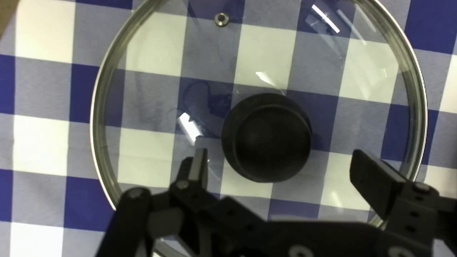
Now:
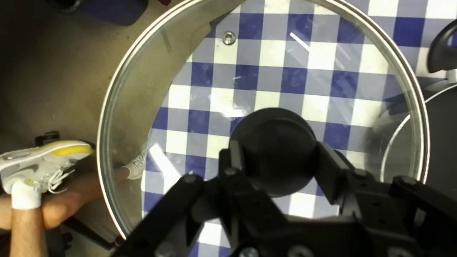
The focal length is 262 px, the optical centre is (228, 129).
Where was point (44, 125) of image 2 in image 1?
out of view
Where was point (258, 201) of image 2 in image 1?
on the gripper
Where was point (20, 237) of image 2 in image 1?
out of view
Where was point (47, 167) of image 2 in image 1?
out of view
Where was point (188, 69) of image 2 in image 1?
out of view
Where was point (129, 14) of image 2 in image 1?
out of view
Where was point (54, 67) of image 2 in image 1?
out of view
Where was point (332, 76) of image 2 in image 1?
[411, 1]
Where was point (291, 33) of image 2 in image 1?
out of view
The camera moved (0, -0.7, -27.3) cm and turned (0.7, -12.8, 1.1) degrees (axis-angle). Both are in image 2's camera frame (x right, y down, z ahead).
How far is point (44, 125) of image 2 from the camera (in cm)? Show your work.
Match in image 1: out of view, so can't triangulate
Estimated depth ≈ 144.4 cm
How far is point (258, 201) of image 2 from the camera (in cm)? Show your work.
Match in image 1: it moves with the camera, so can't triangulate
Estimated depth ≈ 9.8 cm
